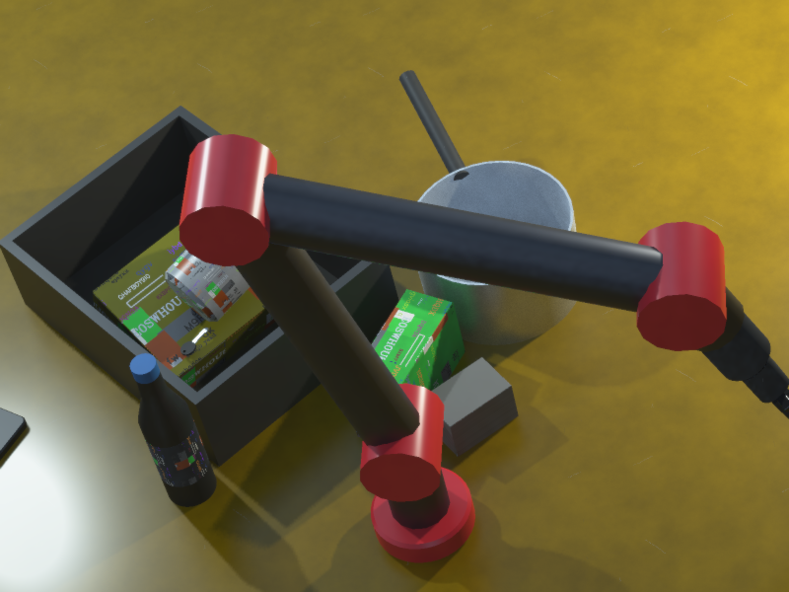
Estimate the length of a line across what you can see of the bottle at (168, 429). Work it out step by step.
Actual span ≈ 5.7 cm
Edge pixels: (145, 439), (192, 420)
Span in the image = √((192 - 145)² + (439 - 420)²) = 51 px
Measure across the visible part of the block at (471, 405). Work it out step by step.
Actual span ≈ 8.1 cm
Edge pixels: (452, 376), (491, 434)
Span in the image = √((491 - 452)² + (434 - 376)²) = 70 px
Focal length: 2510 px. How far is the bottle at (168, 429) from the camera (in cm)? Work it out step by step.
Distance from the camera = focal length · actual span / span in the image = 2510 · 5.7 / 51 = 280.5 cm
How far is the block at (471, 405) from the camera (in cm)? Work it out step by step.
Distance from the camera = focal length · actual span / span in the image = 2510 · 8.1 / 70 = 290.4 cm
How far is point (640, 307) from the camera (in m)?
2.487
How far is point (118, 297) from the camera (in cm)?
303.8
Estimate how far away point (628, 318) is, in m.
3.015
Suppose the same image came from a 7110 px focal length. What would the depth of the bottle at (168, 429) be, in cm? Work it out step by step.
Distance from the camera = focal length · actual span / span in the image = 7110 · 5.7 / 51 = 794.6 cm
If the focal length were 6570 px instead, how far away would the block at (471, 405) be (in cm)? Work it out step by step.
Distance from the camera = focal length · actual span / span in the image = 6570 · 8.1 / 70 = 760.2 cm
